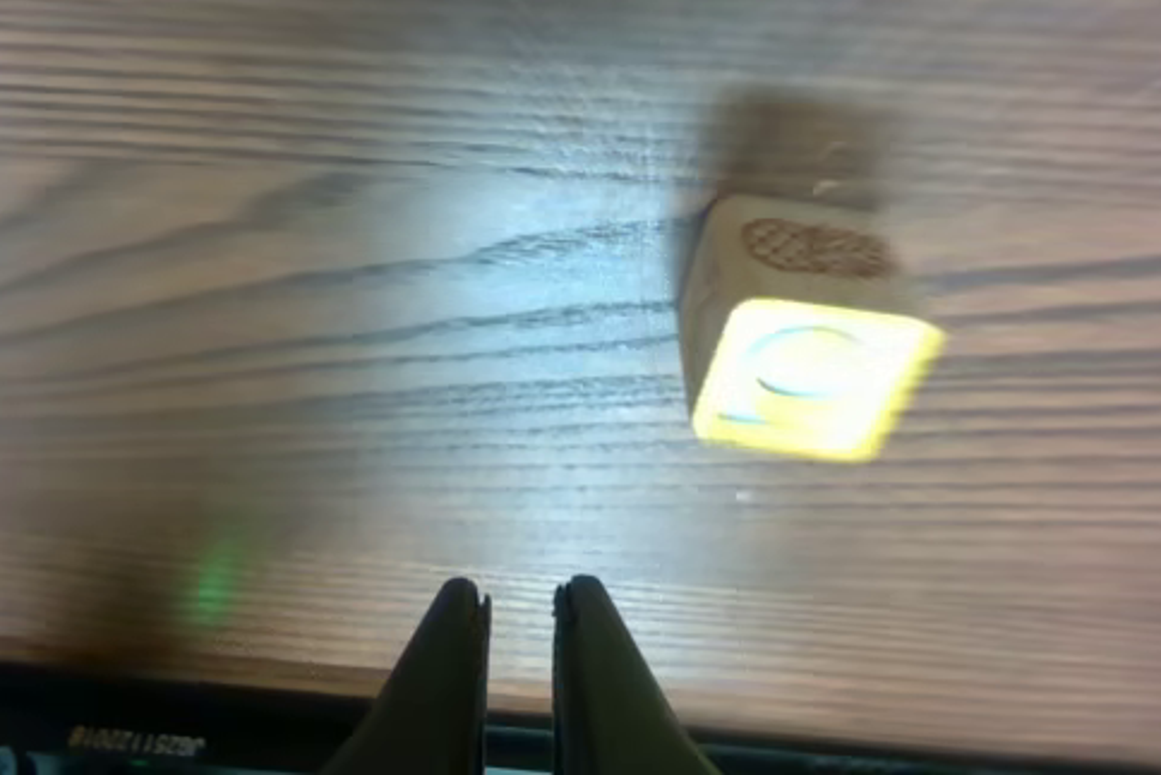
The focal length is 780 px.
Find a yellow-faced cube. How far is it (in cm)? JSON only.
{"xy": [807, 344], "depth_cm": 12.5}
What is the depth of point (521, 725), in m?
0.27
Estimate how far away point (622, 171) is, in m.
0.14
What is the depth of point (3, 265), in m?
0.17
